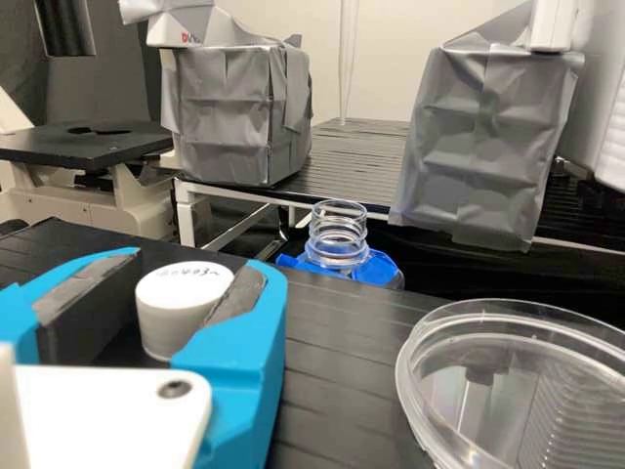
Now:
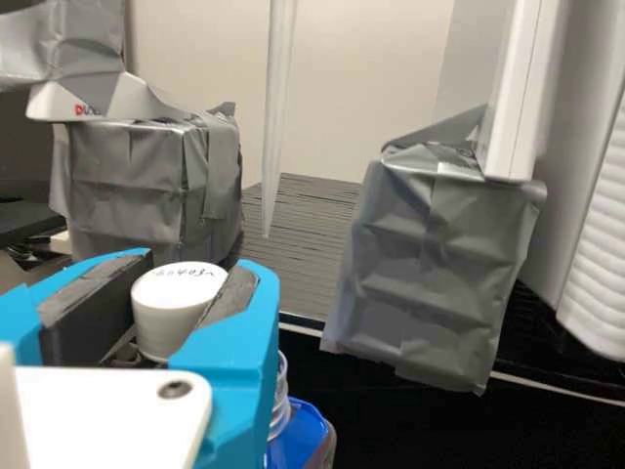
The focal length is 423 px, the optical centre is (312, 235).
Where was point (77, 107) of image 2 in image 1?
[183, 35]
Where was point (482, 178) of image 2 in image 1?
[528, 52]
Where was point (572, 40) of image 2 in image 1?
out of view
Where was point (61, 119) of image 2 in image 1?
[171, 45]
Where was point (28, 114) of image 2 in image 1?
[148, 41]
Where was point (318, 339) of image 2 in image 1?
[386, 221]
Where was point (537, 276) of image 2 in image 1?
[579, 147]
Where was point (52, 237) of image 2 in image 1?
[161, 155]
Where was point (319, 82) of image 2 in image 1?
[372, 23]
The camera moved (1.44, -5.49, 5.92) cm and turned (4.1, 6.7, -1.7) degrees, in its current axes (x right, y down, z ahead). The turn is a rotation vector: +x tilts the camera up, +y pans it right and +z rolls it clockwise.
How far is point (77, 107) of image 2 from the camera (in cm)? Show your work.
Same point in image 1: (183, 35)
Lens distortion: small
With the camera's turn undone = (183, 35) rotated by (-4.1, -6.7, 1.7) degrees = (138, 59)
Disparity in x = 138 - 77 = 61 px
Pixels from centre = 138 - 312 = -174 px
Depth = (focal length · move right - pixels from centre · move ahead) / disparity = (423 · 1.44 - (-174) · 5.92) / 61 = (609.12 - (-1030.08)) / 61 = 1639.2 / 61 = 26.9 cm
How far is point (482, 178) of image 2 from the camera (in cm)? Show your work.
Same point in image 1: (528, 52)
Lens distortion: small
With the camera's turn undone = (528, 52) rotated by (-4.1, -6.7, 1.7) degrees = (469, 100)
Disparity in y = 100 - 178 = -78 px
Pixels from centre = 100 - 235 = -135 px
Depth = (focal length · move down - pixels from centre · move ahead) / disparity = (423 · (-5.49) - (-135) · 5.92) / (-78) = (-2322.27 - (-799.2)) / (-78) = -1523.07 / (-78) = 19.5 cm
